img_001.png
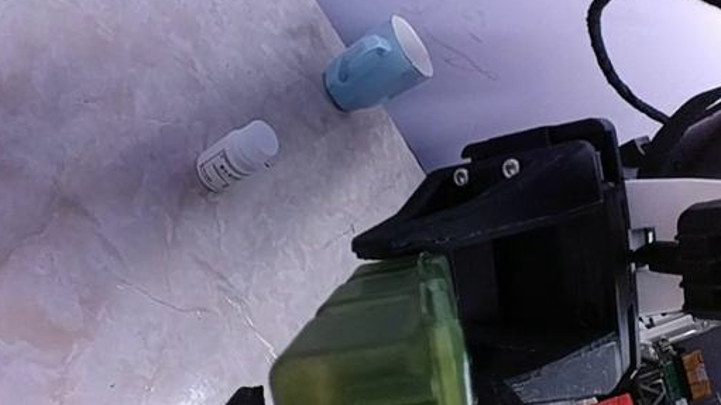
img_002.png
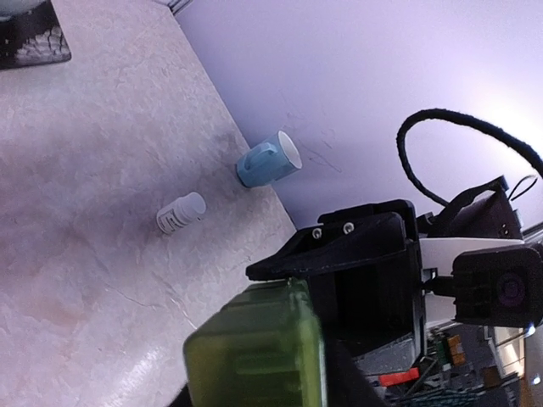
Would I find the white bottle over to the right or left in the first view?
left
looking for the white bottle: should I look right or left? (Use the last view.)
left
